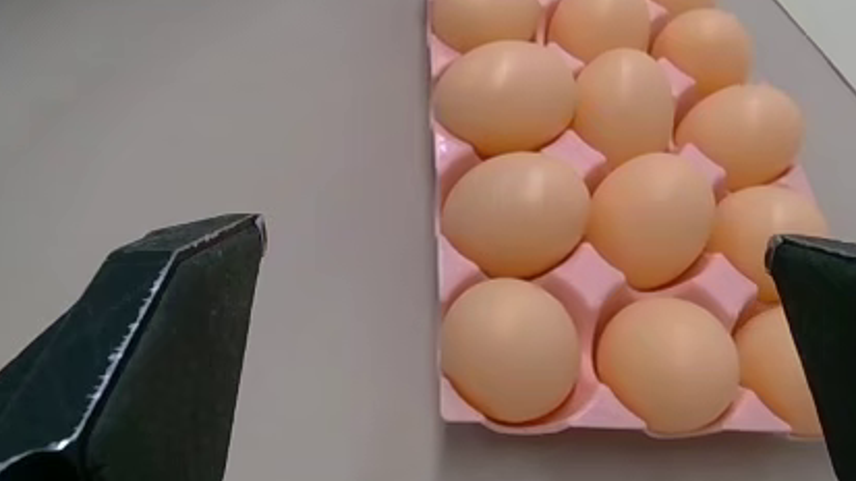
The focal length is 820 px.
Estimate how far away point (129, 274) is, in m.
0.072
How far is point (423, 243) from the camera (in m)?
0.294
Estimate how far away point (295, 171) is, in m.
0.302
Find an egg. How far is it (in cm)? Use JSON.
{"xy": [666, 355], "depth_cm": 23.4}
